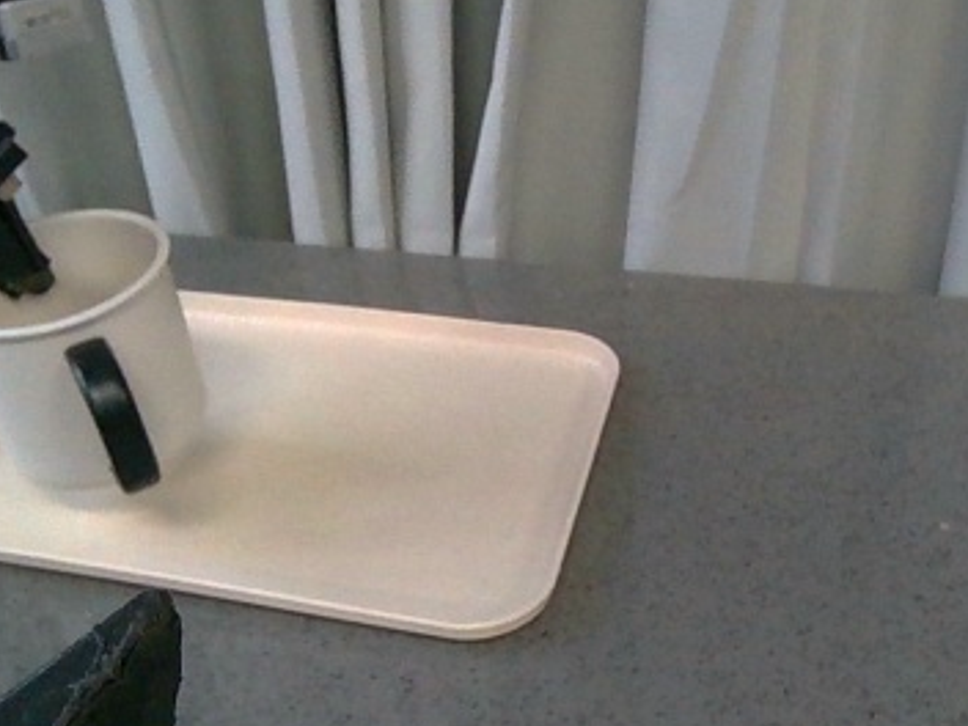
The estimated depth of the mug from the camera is 41.6 centimetres.
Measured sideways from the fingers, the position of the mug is 18.5 centimetres to the left.
